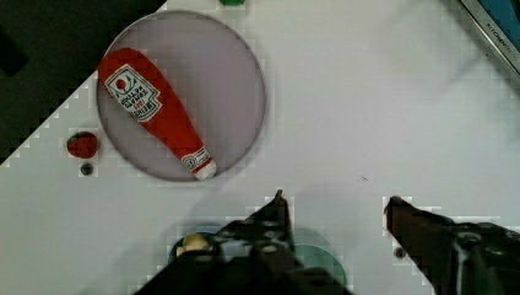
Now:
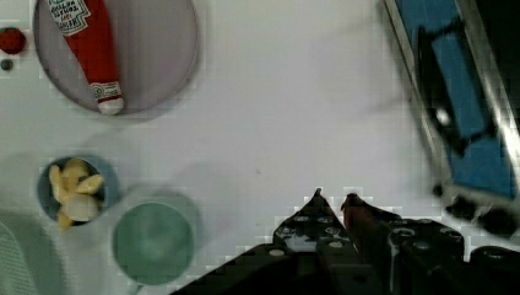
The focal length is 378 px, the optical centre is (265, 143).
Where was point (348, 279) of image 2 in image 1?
on the gripper
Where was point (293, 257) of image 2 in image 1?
on the gripper
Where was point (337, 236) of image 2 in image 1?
on the gripper
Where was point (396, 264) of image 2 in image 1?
on the gripper
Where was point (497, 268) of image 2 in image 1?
on the gripper
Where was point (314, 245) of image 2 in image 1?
on the gripper
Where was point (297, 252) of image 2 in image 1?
on the gripper
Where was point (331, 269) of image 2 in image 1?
on the gripper
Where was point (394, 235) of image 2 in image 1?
on the gripper
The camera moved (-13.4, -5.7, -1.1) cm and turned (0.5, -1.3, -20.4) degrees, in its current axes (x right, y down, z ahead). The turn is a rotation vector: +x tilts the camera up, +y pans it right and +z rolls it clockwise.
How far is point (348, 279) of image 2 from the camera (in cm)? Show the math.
Match in image 1: it moves with the camera, so can't triangulate
Depth ~ 8.3 cm
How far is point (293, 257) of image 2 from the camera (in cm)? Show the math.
Match in image 1: it moves with the camera, so can't triangulate
Depth ~ 11.0 cm
